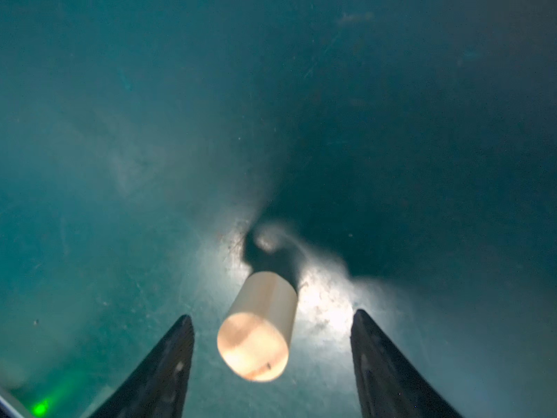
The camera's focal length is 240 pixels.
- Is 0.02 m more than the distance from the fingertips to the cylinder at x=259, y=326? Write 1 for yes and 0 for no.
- 1
